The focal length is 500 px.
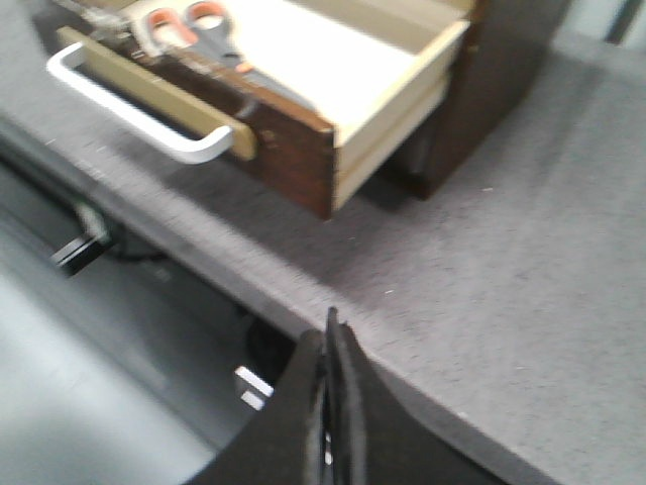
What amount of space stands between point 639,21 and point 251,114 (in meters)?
0.647

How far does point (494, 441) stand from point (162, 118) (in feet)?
1.067

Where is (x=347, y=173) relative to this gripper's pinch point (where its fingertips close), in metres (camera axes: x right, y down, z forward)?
(0.015, -0.069, 0.205)

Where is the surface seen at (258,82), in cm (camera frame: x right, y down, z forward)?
(-4.9, -12.0, 40.4)

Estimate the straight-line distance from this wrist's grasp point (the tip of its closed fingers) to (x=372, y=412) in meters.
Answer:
0.039

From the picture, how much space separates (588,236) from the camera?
46.9 centimetres

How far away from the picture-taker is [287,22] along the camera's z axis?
1.518 feet

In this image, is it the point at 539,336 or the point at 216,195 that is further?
the point at 216,195

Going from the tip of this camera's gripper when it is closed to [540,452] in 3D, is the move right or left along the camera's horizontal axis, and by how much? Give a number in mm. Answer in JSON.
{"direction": "right", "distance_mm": 146}

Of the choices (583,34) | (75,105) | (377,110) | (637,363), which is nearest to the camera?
(377,110)

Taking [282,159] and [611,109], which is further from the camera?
[611,109]

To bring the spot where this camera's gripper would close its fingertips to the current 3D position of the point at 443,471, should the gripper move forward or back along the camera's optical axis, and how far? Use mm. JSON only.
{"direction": "back", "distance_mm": 54}

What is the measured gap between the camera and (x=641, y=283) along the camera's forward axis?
43.6 centimetres

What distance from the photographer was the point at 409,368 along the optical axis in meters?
0.375

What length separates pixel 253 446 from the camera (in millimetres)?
70

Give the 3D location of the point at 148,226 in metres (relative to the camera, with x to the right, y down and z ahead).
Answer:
(-0.169, -0.004, 0.493)

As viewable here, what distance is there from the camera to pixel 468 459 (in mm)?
379

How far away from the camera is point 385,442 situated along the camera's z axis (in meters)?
0.070

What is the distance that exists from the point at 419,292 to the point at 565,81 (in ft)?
1.324

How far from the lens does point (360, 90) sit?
402mm

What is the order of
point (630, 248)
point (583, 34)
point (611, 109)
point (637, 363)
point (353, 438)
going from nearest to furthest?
point (353, 438) < point (637, 363) < point (630, 248) < point (611, 109) < point (583, 34)

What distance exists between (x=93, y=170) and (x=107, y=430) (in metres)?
0.938

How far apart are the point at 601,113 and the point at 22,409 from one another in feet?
4.496

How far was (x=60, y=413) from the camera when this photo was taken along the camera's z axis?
1229mm

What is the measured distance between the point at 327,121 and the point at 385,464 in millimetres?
231

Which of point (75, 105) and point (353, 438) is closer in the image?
point (353, 438)

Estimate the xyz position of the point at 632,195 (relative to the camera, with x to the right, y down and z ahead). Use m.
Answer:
(0.318, -0.036, 0.510)
